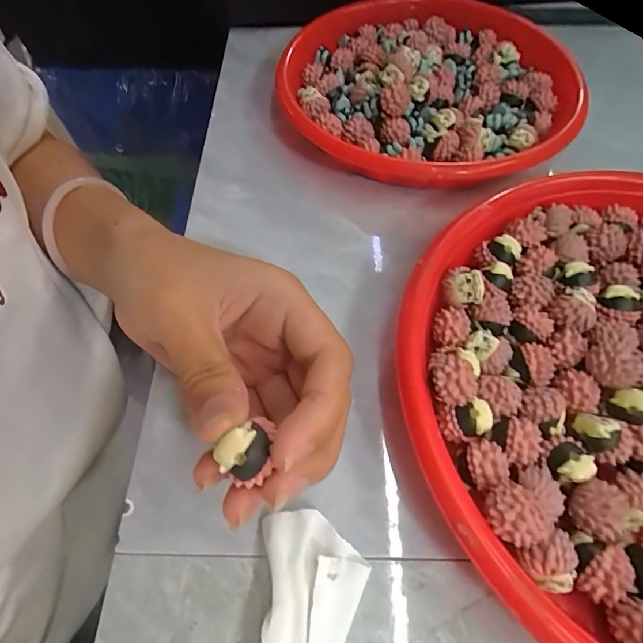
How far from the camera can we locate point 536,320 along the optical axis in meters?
0.189

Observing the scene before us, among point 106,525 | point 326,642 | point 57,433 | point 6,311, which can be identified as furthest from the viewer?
point 106,525

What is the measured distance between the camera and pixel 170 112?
0.920m

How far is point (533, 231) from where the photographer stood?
0.210m

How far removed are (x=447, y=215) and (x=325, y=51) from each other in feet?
0.531

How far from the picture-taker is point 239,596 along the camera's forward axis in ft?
0.495

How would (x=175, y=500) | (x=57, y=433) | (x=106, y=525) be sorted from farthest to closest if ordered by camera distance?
(x=106, y=525) > (x=57, y=433) > (x=175, y=500)

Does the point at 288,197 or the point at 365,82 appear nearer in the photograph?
the point at 288,197

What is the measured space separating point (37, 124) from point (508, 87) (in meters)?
0.320

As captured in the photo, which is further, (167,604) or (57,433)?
(57,433)

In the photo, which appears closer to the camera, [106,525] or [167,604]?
[167,604]

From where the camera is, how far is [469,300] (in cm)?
19.0

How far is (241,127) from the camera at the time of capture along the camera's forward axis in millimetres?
288

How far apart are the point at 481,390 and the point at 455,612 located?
83mm

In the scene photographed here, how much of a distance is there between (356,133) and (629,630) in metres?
0.263

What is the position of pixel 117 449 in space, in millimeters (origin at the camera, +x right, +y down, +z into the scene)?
(-147, 92, 289)

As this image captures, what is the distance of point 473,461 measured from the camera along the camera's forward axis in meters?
0.156

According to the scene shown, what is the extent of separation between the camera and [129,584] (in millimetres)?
152

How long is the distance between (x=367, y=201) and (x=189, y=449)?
0.572ft

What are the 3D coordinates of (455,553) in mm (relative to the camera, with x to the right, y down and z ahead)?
(52, 90, 159)

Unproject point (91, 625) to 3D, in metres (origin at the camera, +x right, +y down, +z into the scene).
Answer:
(-0.187, 0.246, 0.325)

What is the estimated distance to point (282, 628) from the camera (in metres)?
0.140

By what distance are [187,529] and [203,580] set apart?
19 millimetres
